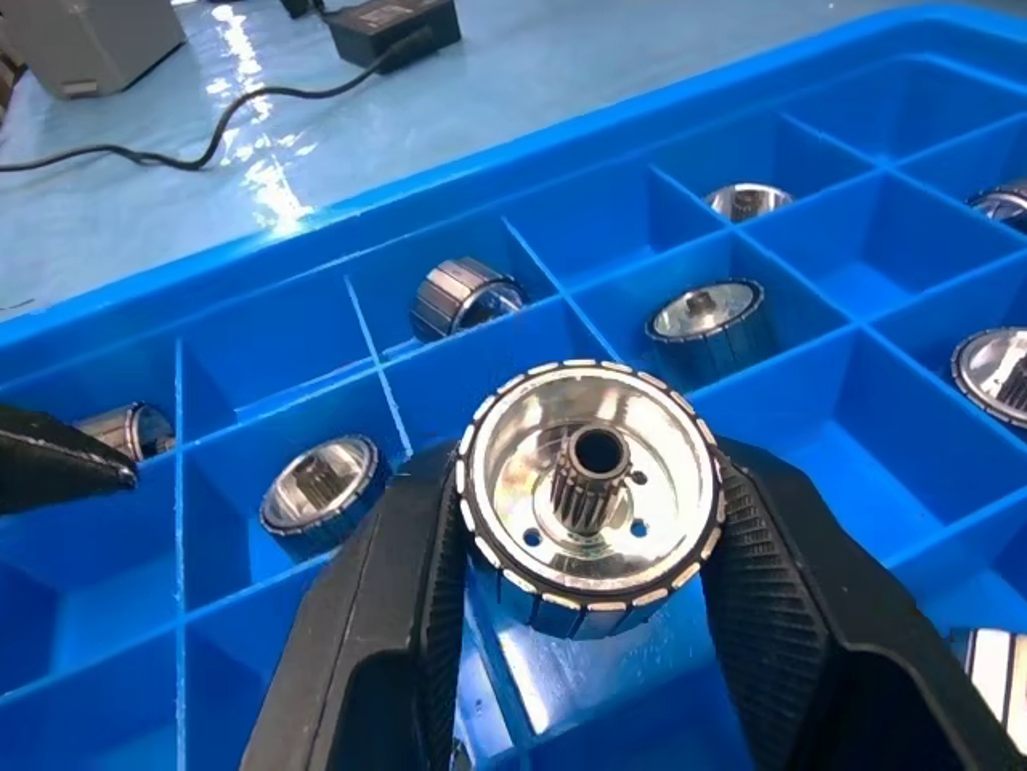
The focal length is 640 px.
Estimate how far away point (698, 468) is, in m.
0.083
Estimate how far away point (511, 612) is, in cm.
8.2
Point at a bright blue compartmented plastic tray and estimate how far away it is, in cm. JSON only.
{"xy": [918, 474], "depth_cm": 14.6}
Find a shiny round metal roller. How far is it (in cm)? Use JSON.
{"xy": [589, 474], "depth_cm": 7.7}
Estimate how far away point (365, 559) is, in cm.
6.9
